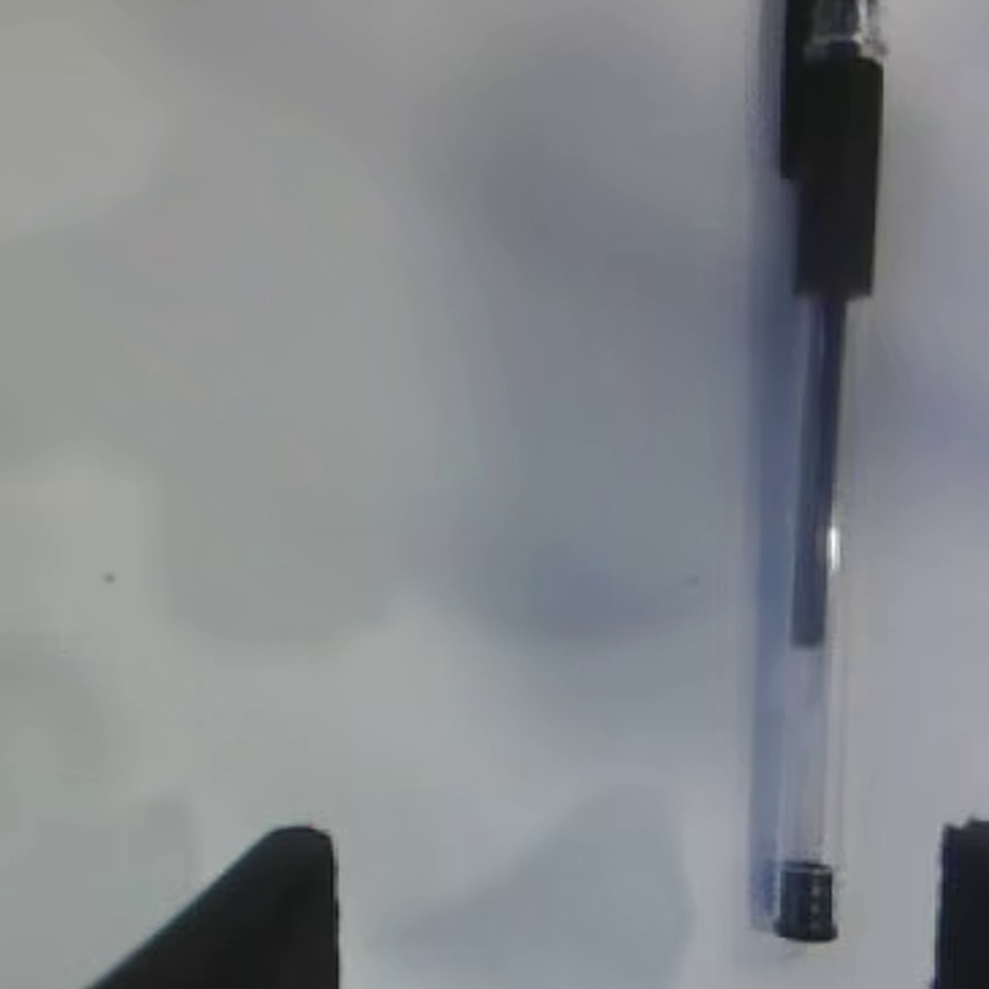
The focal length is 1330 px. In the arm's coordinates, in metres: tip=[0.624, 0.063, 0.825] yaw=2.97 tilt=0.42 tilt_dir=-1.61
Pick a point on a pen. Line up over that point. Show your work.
Pen: at (833, 77)
Where the gripper would land: (657, 829)
Offset right in the image: about 0.023 m
Offset up in the image: about 0.098 m
Image right, in the arm's axes = (cos(yaw), sin(yaw)) = (cos(2.97), sin(2.97)) = (-0.985, 0.171)
Image up, in the arm's axes = (-sin(yaw), cos(yaw)) = (-0.171, -0.985)
Move = offset right * image right + offset up * image up = 0.023 * (-0.985, 0.171) + 0.098 * (-0.171, -0.985) = (-0.039, -0.093) m
Goal = tip + move = (0.624, 0.063) + (-0.039, -0.093) = (0.585, -0.030) m
Distance to move = sqrt((-0.039)^2 + (-0.093)^2) = 0.101 m
Lined up before moving (within 0.02 m)? 0.101 >= 0.02, so no
